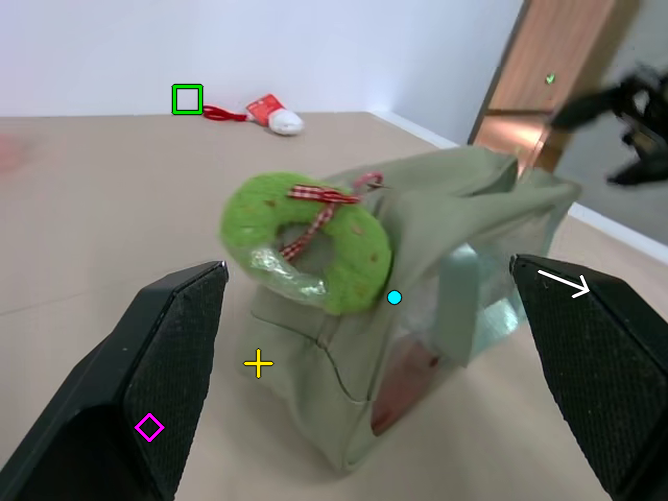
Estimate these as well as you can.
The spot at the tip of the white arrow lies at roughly 7.4 cm from the camera.
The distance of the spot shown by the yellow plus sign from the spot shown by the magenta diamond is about 18.8 cm.
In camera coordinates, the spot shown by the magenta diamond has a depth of 6.3 cm.
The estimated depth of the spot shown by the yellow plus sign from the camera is 24.6 cm.
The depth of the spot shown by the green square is 66.4 cm.
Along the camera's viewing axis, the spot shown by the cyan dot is 18.2 cm out.
